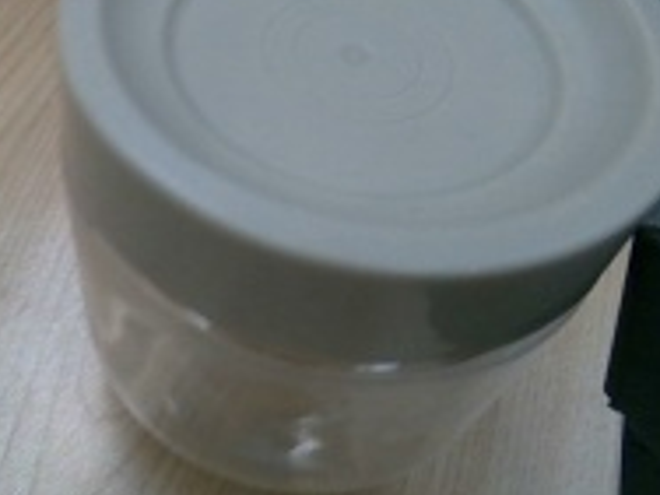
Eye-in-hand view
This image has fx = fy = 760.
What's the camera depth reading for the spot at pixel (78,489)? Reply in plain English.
Measured from the camera, the spot at pixel (78,489) is 143 mm away.
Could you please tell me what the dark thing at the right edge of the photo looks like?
A plain black shape, partly cut off
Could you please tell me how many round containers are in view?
There is one round container.
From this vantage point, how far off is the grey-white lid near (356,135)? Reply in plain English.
The grey-white lid near (356,135) lies at roughly 92 mm from the camera.
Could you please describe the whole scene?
A clear round container with a pale grey lid stands on a light wood-grain surface. Part of a dark object shows at the right edge. The picture is rather blurry.
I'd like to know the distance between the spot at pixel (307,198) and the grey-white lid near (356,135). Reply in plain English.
Going straight from the spot at pixel (307,198) to the grey-white lid near (356,135) covers 12 mm.
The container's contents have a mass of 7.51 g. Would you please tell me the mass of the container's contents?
The container's contents have a mass of 7.51 g.
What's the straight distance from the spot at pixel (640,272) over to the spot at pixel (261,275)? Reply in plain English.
Between the spot at pixel (640,272) and the spot at pixel (261,275), the distance is 43 mm.
